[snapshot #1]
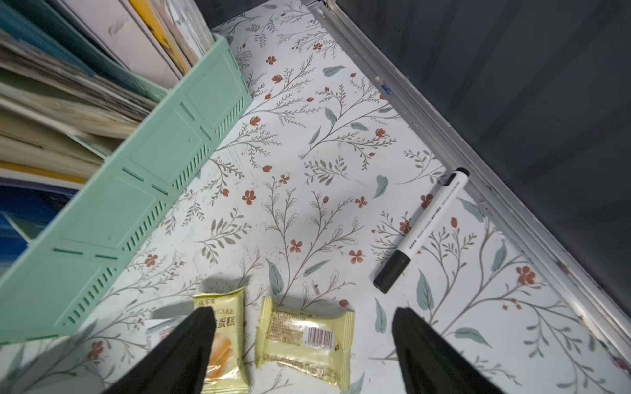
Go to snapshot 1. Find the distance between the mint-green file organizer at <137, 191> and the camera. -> ~228 millimeters.
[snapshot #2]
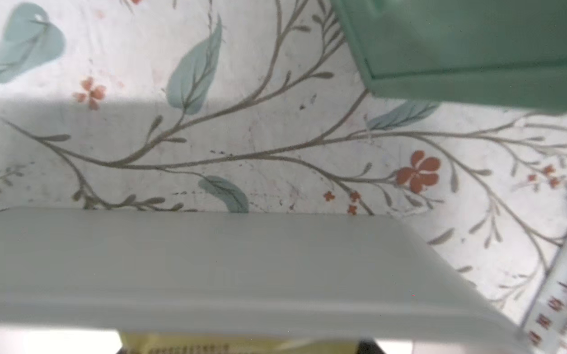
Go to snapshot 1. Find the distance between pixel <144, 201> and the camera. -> ~240 millimeters.
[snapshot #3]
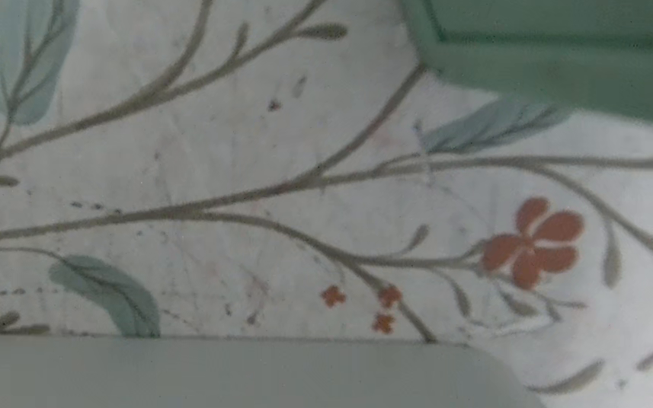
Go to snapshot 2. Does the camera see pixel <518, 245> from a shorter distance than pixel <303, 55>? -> Nope.
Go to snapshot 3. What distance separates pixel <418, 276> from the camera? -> ~101 millimeters.
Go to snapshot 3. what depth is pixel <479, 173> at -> ~98 millimeters.
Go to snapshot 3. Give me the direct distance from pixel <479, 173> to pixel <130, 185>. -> ~60 millimeters.
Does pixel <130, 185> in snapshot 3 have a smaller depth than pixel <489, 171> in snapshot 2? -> Yep.
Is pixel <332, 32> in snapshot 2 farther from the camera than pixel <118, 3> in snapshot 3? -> Yep.
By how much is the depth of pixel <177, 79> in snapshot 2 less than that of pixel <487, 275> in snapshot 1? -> 93 millimeters.
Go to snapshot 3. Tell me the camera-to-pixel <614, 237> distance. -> ~107 millimeters.
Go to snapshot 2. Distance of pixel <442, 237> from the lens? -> ~132 millimeters.
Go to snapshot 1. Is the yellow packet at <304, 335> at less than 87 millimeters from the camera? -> Nope.
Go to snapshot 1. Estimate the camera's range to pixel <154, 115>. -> ~212 millimeters.
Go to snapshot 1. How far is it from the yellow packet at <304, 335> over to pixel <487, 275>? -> ~175 millimeters.
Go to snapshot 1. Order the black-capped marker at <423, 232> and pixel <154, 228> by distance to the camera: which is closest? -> The black-capped marker at <423, 232>.
